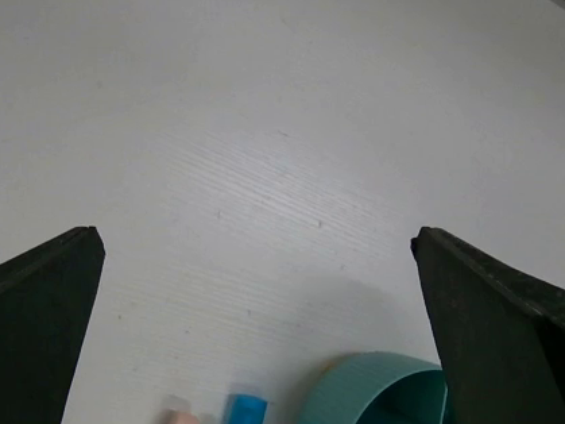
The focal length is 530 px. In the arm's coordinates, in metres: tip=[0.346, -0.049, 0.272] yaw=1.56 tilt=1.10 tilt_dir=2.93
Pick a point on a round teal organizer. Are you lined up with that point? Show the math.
Round teal organizer: at (375, 419)
Going straight down, the gripper lands at: (140, 258)
Error right in the picture ≈ 0.176 m
Error up in the picture ≈ -0.122 m
Picture right, in the arm's axes = (cos(yaw), sin(yaw)) = (cos(1.56), sin(1.56)) = (0.011, 1.000)
Picture up, in the arm's axes = (-sin(yaw), cos(yaw)) = (-1.000, 0.011)
Move = error right × picture right + error up × picture up = 0.176 × (0.011, 1.000) + (-0.122) × (-1.000, 0.011) = (0.124, 0.175) m
Target = tip + move = (0.346, -0.049) + (0.124, 0.175) = (0.470, 0.126) m
Length of the move = √(0.124² + 0.175²) = 0.214 m
Lined up (within 0.02 m)? 0.214 ≥ 0.02, so no
